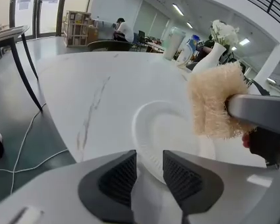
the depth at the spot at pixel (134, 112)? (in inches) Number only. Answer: 6.5
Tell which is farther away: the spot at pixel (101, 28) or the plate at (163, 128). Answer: spot at pixel (101, 28)
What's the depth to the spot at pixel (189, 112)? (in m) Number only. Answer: 0.218
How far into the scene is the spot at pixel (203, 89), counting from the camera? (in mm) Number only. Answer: 97
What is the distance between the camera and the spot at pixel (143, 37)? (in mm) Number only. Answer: 4221
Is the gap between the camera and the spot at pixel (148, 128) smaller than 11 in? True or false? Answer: True.
